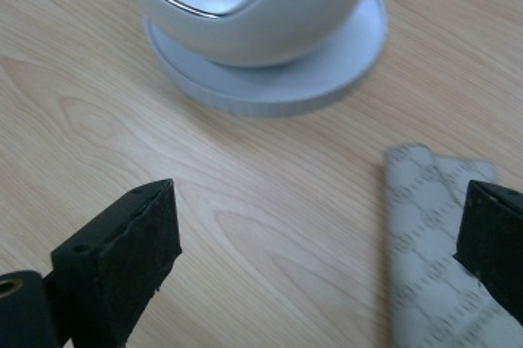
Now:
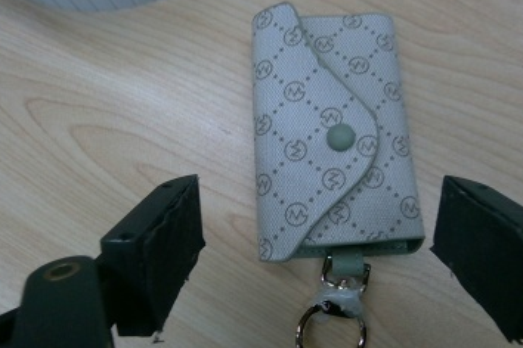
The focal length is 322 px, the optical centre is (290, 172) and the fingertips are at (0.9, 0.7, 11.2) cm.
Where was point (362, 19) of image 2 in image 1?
[475, 165]
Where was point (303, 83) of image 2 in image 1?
[439, 213]
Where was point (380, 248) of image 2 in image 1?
out of view
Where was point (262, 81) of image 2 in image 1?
[403, 206]
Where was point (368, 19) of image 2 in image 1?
[479, 165]
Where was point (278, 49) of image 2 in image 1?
[415, 180]
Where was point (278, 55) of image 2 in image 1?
[416, 185]
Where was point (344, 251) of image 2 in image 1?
out of view
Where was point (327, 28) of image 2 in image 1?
[447, 167]
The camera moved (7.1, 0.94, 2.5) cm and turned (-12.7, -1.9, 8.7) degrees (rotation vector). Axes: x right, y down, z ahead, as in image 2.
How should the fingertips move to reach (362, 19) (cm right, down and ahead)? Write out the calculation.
Match in image 1: (475, 165)
Lens distortion: small
Corrected for the turn = (475, 165) rotated by (12.7, 1.9, -8.7) degrees = (488, 60)
Parallax in x = 488 - 362 = 126 px
Pixels from centre = 488 - 290 = 198 px
Depth = (focal length × move right - pixels from centre × move ahead) / parallax = (322 × 7.1 - 198 × 2.5) / 126 = (2286.2 - 495) / 126 = 1791.2 / 126 = 14.2 cm
Right of the camera = (x - centre x) × depth / focal length = (362 - 290) × 14.2 / 322 = 3.2 cm
Down from the camera = (y - centre y) × depth / focal length = (19 - 172) × 14.2 / 322 = -6.7 cm
From the fingertips = (right, down, depth) - fingertips = (3.2, -6.7, 14.2) - (0.9, 0.7, 11.2) = (2.3, -7.4, 3.0) cm
Would the fingertips close on that exact spot? no
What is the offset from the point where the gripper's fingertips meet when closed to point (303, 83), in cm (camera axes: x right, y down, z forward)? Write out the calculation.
Match in image 1: (439, 213)
Lens distortion: small
Corrected for the turn = (439, 213) rotated by (12.7, 1.9, -8.7) degrees = (452, 117)
Parallax in x = 452 - 303 = 149 px
Pixels from centre = 452 - 290 = 162 px
Depth = (focal length × move right - pixels from centre × move ahead) / parallax = (322 × 7.1 - 162 × 2.5) / 149 = (2286.2 - 405) / 149 = 1881.2 / 149 = 12.6 cm
Right of the camera = (x - centre x) × depth / focal length = (303 - 290) × 12.6 / 322 = 0.5 cm
Down from the camera = (y - centre y) × depth / focal length = (83 - 172) × 12.6 / 322 = -3.5 cm
From the fingertips = (right, down, depth) - fingertips = (0.5, -3.5, 12.6) - (0.9, 0.7, 11.2) = (-0.4, -4.2, 1.4) cm
Would the fingertips close on that exact spot? no
